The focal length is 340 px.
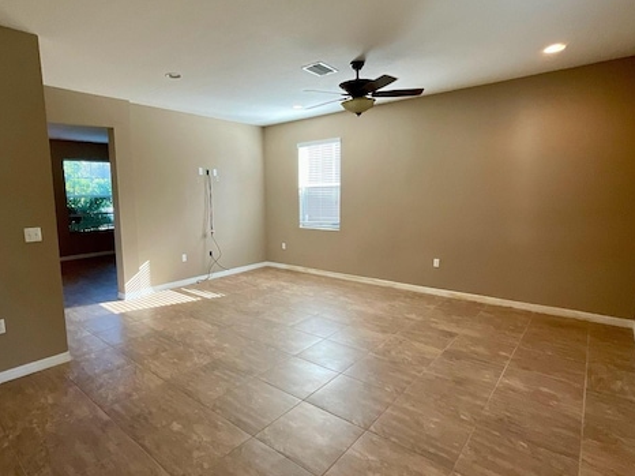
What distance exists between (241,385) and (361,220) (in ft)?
11.8

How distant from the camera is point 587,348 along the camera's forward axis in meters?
3.40

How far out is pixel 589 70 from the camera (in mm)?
3897

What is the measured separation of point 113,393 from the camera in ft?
7.80

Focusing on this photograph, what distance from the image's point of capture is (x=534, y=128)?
421 cm

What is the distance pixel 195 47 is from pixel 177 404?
2.90 m

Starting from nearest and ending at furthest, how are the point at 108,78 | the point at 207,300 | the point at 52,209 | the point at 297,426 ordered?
1. the point at 297,426
2. the point at 52,209
3. the point at 108,78
4. the point at 207,300

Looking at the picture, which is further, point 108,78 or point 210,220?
point 210,220

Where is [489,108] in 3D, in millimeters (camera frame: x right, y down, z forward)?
(2071, -1591, 4448)

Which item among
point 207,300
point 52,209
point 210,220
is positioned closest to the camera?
point 52,209

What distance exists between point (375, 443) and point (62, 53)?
398 centimetres

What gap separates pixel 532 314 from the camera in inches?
169

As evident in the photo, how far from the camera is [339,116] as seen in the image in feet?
18.5

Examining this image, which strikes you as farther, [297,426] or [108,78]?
[108,78]

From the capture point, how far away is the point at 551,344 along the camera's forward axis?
11.4 ft

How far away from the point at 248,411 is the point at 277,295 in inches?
106

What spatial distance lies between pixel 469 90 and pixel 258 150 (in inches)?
145

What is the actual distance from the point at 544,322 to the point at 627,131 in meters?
2.09

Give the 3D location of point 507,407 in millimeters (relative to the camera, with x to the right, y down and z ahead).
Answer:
(1256, 1141, 2452)

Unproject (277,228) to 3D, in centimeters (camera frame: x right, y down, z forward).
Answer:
(-85, -19, 671)

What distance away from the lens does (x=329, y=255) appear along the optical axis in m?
6.06

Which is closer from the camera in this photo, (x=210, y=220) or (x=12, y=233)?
(x=12, y=233)

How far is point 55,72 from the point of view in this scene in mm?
3253
